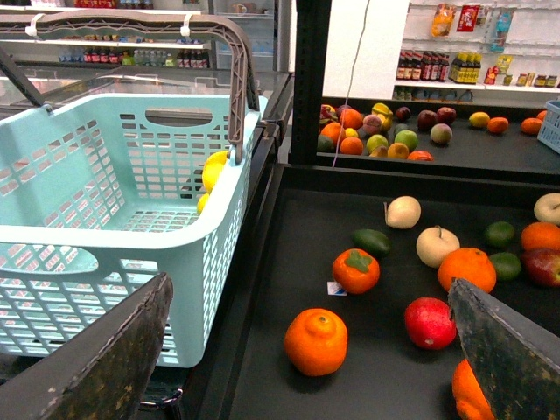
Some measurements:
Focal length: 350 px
Input: If the photo were flipped upside down, which of the small orange near (316, 339) or the round green apple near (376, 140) would end up nearer the bottom edge?
Output: the round green apple
Input: Left or right: which direction should I push the light teal basket near (101, 188) to widen its gap from the photo's centre line?
Output: left
Input: With y growing downward, would a filter keeping objects whose y is greater than the y of the round green apple keep the small orange near (316, 339)?
Output: yes
Input: Suppose a camera move to centre the pale-blue basket near (549, 135) is too small. Which side of centre will the pale-blue basket near (549, 135) still be on, right or left?
Output: right
Input: To get the light teal basket near (101, 188) out of the picture by the shortest sideways route, do I slide it left or right?
Output: left
